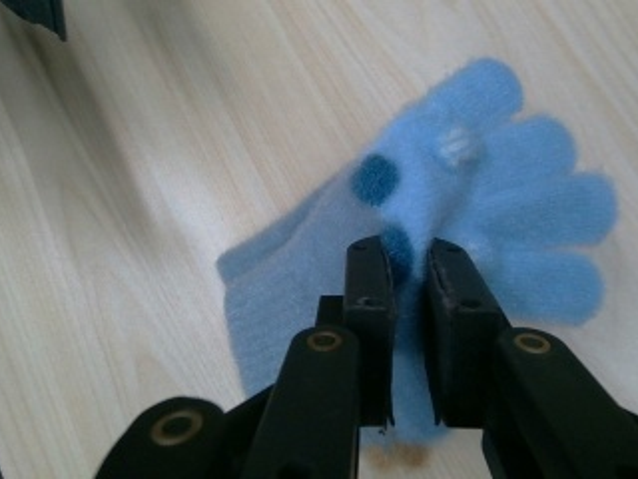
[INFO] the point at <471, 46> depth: 18 cm
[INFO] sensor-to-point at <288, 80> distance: 19 cm
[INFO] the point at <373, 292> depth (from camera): 8 cm
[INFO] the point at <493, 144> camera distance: 17 cm
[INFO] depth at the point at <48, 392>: 19 cm
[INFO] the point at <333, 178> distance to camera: 18 cm
